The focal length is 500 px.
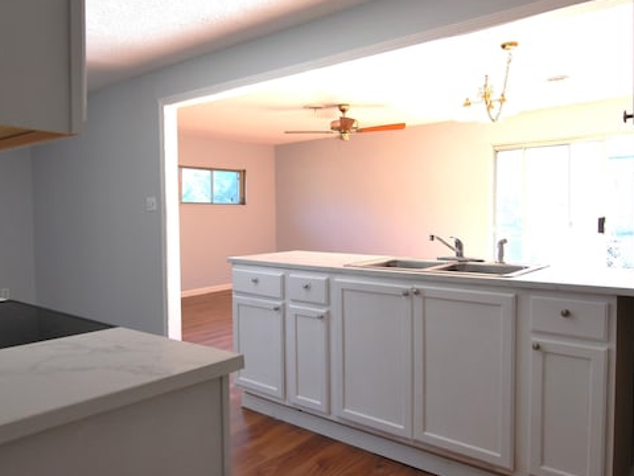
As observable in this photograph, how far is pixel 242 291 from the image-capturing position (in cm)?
284

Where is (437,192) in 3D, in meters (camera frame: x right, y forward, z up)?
(1.61, 6.91, 0.61)

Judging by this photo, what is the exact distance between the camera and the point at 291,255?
9.78 feet

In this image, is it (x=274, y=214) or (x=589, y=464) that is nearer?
(x=589, y=464)

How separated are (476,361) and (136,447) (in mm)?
1547

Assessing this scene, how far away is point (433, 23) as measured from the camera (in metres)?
2.49

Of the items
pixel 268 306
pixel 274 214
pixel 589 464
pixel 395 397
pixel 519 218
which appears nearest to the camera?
pixel 589 464

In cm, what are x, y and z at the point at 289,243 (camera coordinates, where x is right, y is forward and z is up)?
(-47, 857, -10)

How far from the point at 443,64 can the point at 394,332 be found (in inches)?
97.5

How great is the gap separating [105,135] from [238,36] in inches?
66.3

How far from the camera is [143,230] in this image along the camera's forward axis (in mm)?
3797

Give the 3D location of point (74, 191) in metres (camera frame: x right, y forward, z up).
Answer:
(-2.20, 4.41, 0.43)

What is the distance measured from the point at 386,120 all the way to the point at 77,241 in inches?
157

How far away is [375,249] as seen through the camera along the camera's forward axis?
760 cm

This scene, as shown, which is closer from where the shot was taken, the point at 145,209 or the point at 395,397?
the point at 395,397

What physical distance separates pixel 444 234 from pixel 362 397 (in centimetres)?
480

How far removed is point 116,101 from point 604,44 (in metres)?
3.60

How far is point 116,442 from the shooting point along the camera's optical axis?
0.80m

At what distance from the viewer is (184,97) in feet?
11.6

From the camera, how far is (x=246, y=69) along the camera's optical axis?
321cm

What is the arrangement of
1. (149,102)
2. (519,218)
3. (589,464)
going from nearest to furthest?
(589,464) < (149,102) < (519,218)

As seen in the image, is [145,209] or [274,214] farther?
[274,214]

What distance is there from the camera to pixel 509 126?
637 cm
